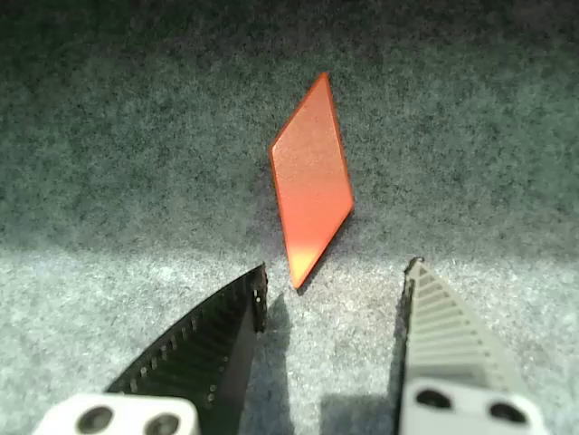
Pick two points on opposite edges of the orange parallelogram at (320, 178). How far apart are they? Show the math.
Actual size ≈ 2.5 cm
Edges: (275, 187), (347, 174)
Size in the image = √((347 − 275)² + (187 − 174)²) = 73 px
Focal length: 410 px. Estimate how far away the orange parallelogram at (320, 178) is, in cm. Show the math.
Distance = focal length × actual size / size in the image = 410 × 2.5 / 73 = 14.0 cm
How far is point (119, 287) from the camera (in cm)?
14.7
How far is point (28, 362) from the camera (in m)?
0.144
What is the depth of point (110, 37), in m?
0.157
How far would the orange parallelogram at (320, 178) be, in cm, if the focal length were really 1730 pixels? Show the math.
Distance = focal length × actual size / size in the image = 1730 × 2.5 / 73 = 59.2 cm
